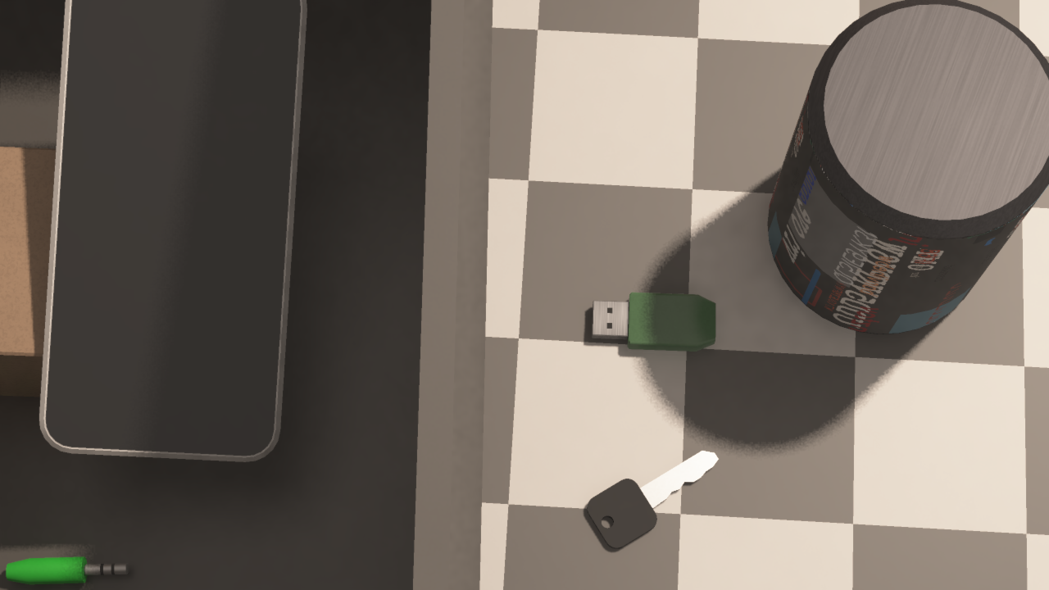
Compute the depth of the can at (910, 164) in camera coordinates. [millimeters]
556mm.
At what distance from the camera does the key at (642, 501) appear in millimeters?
638mm.
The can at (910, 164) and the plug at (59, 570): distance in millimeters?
293mm.
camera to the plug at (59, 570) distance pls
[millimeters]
624mm.
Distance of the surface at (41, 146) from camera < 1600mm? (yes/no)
Yes.
